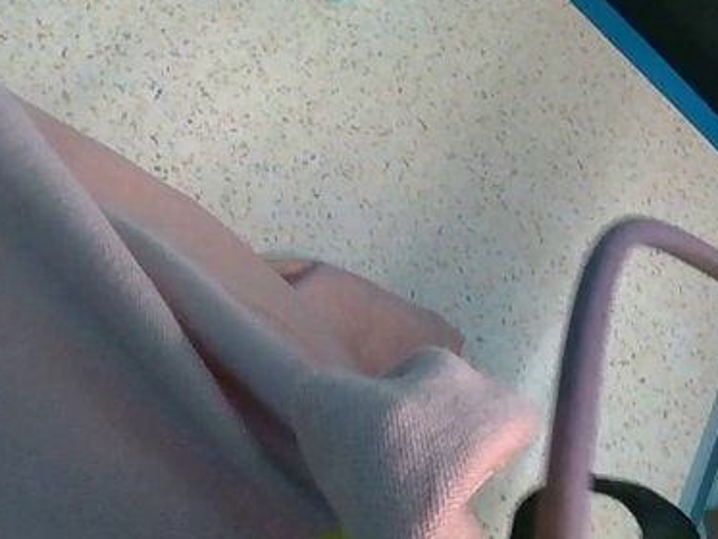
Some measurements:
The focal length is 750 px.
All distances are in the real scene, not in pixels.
1. how far between pixel (25, 459) and pixel (697, 389)
38.3 cm
2. how far between pixel (154, 401) and pixel (2, 262)
6.8 cm
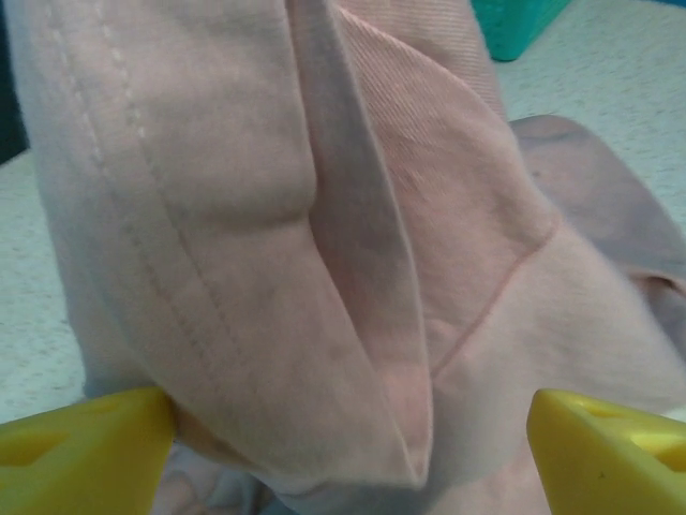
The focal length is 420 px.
3. how far between pixel (635, 265) and pixel (158, 279)
32.2 cm
4. how far between pixel (65, 441) and pixel (580, 47)
53.9 cm
